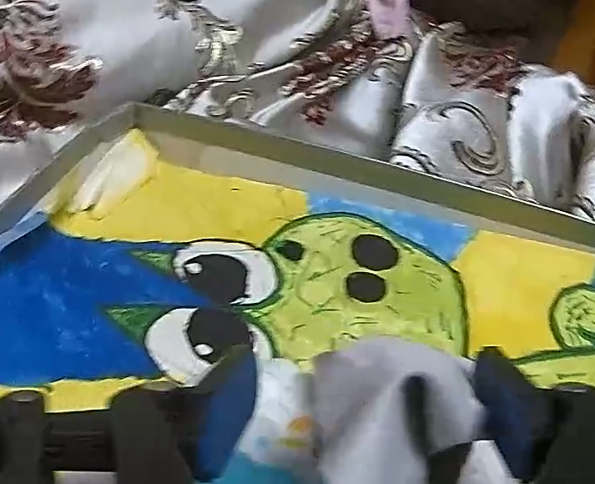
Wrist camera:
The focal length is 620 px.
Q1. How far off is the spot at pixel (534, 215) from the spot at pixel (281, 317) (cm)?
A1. 13.8

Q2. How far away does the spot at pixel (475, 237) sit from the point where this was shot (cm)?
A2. 30.9

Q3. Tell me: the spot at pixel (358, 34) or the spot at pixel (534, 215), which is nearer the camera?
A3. spot at pixel (534, 215)

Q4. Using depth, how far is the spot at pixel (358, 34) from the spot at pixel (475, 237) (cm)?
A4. 28.6

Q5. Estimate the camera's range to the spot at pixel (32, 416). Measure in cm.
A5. 9.1

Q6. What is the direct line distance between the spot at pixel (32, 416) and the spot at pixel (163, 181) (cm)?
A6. 24.9

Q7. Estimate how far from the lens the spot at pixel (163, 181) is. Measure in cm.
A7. 33.2

